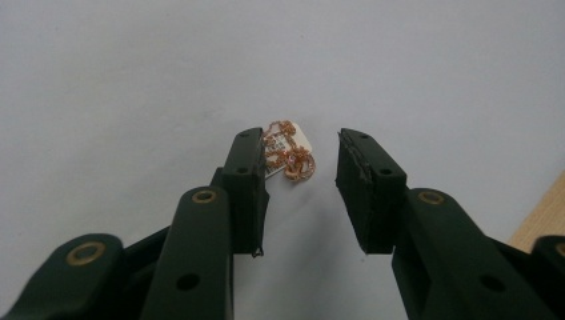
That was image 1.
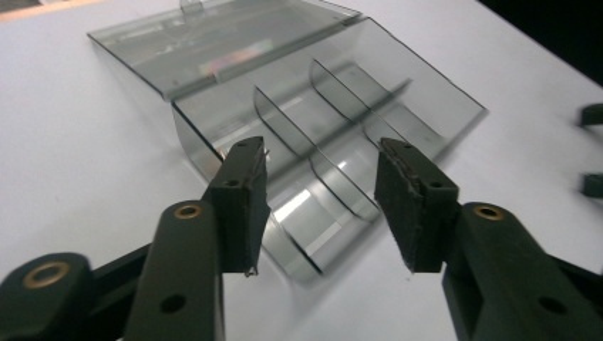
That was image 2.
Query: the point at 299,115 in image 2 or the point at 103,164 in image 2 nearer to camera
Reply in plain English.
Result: I'd say the point at 103,164 in image 2.
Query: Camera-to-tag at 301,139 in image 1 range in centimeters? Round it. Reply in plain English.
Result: I'd say 13 cm.
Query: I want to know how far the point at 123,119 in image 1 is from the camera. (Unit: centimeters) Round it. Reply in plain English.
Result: The camera is 12 cm from the point at 123,119 in image 1.
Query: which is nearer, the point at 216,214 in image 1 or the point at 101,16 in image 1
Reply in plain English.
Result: That would be the point at 216,214 in image 1.
